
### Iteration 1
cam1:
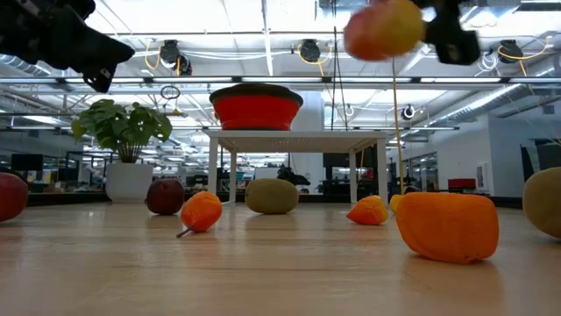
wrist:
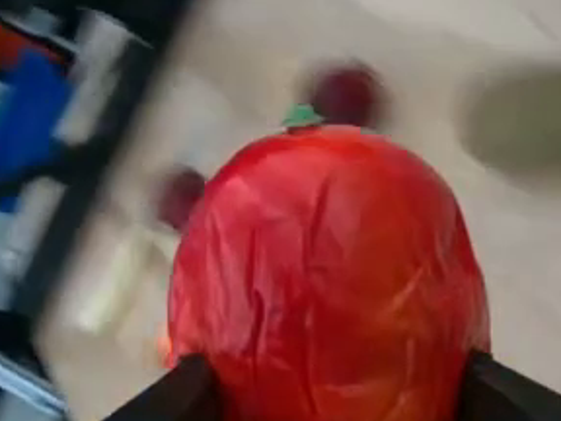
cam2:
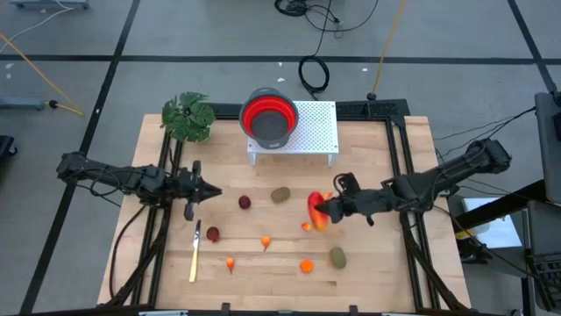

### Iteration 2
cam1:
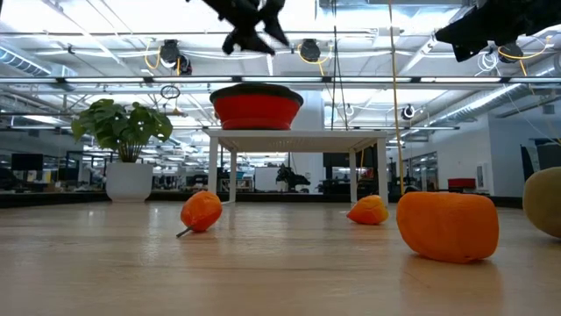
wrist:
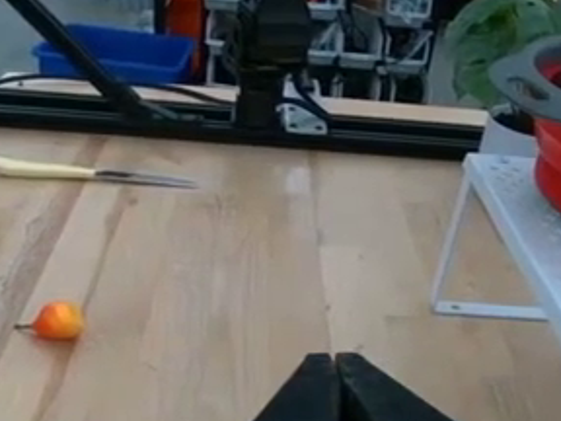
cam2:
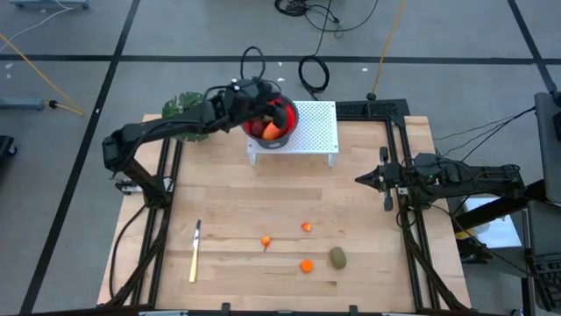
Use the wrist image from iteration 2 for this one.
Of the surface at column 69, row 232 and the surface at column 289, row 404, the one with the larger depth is the surface at column 69, row 232.
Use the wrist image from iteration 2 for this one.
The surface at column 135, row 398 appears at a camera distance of 40.2 centimeters.
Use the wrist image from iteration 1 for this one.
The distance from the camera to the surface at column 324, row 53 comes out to 45.5 centimeters.
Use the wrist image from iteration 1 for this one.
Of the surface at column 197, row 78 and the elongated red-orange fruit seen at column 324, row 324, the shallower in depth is the elongated red-orange fruit seen at column 324, row 324.
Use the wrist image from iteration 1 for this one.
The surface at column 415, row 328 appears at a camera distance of 8.6 centimeters.
